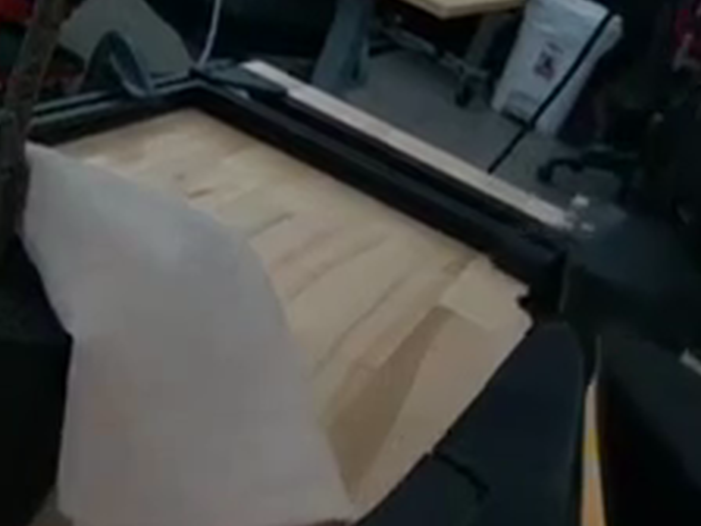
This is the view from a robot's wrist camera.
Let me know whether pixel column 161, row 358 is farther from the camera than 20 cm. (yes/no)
Yes
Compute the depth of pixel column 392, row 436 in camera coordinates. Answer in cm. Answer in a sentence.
It's 53 cm away.
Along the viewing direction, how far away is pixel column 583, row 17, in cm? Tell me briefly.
Maybe 462 cm.
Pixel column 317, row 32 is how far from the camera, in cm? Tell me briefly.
Somewhere near 321 cm.
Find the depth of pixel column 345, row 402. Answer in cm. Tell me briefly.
55 cm from the camera.
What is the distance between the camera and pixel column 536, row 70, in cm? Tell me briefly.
Depth: 480 cm.
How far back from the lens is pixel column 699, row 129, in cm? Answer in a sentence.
I'd estimate 36 cm.
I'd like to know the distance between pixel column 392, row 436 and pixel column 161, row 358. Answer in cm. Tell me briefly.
22 cm or so.
